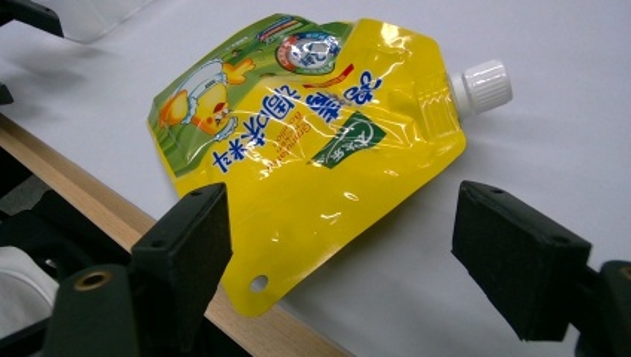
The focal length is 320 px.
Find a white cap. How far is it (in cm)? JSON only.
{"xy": [481, 87], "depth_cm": 15.6}
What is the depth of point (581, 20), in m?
0.21
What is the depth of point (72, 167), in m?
0.23
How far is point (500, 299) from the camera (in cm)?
8.0
